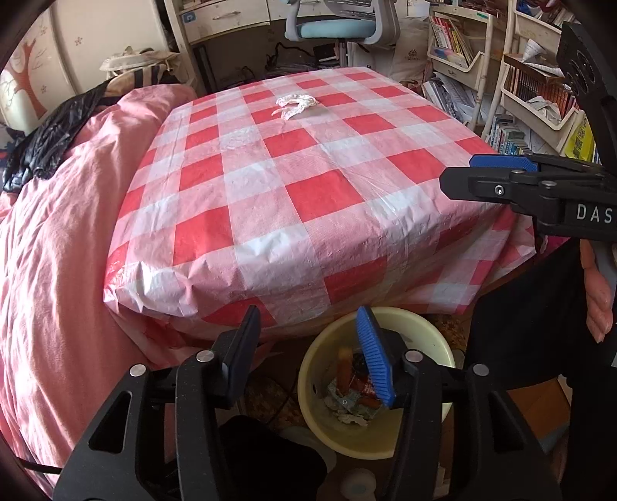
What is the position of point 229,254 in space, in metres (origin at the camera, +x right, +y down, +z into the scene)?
(-0.059, 0.003, 0.173)

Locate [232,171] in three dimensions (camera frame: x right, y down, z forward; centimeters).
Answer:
(-8.1, -8.6, 24.1)

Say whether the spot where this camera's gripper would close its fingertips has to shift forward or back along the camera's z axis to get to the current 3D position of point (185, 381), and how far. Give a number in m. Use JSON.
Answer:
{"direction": "back", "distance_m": 0.071}

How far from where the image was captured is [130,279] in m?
0.165

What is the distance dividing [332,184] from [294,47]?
1.667 metres

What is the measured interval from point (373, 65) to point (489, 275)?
3.703 feet

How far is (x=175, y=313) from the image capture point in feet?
0.574

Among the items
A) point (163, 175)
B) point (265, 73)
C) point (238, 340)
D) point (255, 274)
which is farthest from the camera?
point (265, 73)

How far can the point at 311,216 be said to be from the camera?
0.622 feet

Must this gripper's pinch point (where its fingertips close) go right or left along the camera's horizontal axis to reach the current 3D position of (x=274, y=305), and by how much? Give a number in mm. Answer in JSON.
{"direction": "left", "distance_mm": 28}

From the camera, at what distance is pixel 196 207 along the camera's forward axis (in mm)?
214

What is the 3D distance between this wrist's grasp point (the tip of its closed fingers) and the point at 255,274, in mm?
59

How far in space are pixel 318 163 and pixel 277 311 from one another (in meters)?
0.152

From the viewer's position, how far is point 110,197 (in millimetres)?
235

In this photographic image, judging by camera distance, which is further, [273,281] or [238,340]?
[273,281]

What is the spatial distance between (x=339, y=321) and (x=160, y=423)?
10.69 inches

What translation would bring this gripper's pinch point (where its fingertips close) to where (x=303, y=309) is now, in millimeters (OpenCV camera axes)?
(-3, 21, 90)

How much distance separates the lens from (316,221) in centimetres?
18.5

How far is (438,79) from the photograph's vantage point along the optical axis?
0.700m

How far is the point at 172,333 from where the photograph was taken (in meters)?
0.223

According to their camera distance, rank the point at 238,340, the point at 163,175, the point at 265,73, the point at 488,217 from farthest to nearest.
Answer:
the point at 265,73, the point at 163,175, the point at 488,217, the point at 238,340

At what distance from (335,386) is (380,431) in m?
0.146

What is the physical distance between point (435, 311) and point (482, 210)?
24.3 cm

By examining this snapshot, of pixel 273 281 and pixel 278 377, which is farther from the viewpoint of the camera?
pixel 278 377

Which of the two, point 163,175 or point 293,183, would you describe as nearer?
point 293,183

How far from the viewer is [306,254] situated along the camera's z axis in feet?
0.570

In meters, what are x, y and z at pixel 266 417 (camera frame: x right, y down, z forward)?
(-0.082, 0.335, 0.388)
